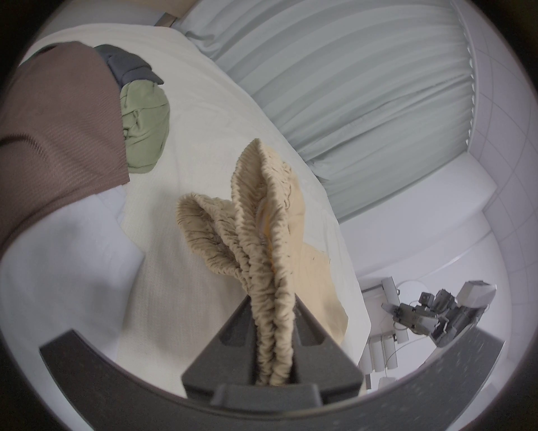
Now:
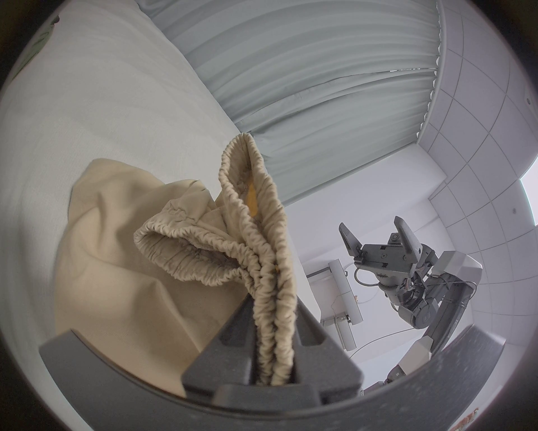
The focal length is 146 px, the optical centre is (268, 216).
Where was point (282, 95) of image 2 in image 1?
[339, 124]
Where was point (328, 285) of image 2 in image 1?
[379, 302]
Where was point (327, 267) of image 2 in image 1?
[380, 284]
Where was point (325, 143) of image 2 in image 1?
[379, 163]
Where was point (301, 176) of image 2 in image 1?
[357, 195]
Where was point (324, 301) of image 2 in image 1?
[375, 318]
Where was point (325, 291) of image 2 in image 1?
[376, 309]
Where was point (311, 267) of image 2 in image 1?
[364, 283]
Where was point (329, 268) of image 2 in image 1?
[382, 285]
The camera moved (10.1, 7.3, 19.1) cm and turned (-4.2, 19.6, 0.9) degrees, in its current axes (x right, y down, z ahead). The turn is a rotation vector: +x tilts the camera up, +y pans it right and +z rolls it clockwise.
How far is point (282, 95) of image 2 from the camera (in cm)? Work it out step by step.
In image 1: (339, 124)
Lens distortion: too large to triangulate
Estimated depth ≈ 93.1 cm
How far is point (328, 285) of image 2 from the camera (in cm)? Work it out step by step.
In image 1: (379, 302)
Lens distortion: too large to triangulate
Estimated depth ≈ 215.5 cm
